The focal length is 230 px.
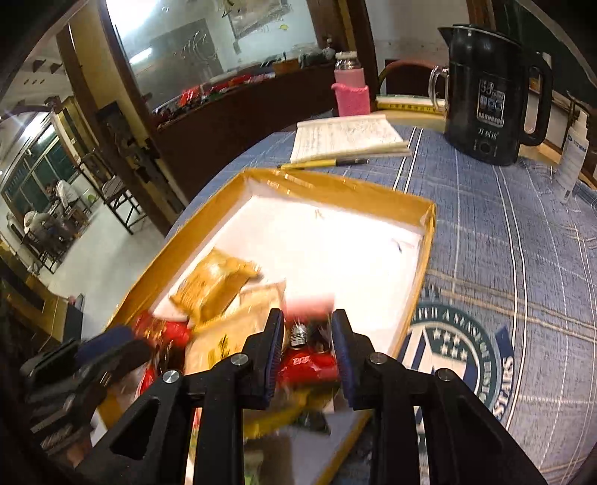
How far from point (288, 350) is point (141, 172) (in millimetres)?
1274

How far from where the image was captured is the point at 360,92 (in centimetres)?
41.1

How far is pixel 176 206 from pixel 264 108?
73.9 centimetres

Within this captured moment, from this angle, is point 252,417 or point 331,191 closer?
point 252,417

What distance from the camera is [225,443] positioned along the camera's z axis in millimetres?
41

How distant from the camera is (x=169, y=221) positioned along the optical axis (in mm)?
1220

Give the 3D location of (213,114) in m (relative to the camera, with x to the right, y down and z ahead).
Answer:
(-0.461, -0.717, 0.931)

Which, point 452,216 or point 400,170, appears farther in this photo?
point 400,170

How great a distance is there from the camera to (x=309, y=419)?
111 millimetres

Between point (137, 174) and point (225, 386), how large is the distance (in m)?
1.311

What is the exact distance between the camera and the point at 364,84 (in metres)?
0.411

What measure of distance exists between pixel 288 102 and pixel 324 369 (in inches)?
54.35

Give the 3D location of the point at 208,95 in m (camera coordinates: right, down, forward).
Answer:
(-0.519, -0.870, 0.933)

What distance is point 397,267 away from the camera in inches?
7.48

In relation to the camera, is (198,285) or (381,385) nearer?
(381,385)

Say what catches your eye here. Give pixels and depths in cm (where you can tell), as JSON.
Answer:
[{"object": "blurry red candy", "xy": [308, 368], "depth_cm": 10.7}, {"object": "pen", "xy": [325, 162], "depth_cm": 31.1}, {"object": "kettle", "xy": [489, 93]}, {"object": "notebook", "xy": [347, 136], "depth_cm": 36.6}]

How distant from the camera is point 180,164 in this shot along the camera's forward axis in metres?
1.001

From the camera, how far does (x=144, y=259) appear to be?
5.047 feet
